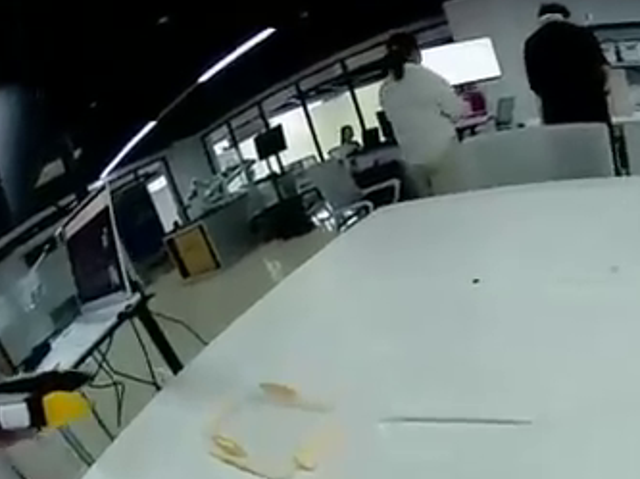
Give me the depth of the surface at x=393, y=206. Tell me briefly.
Its depth is about 132 cm.
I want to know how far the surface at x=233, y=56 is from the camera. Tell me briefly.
437 cm, roughly.
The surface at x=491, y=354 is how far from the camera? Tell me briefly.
Its depth is about 40 cm.
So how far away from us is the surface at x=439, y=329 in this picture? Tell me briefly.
The depth is 50 cm.
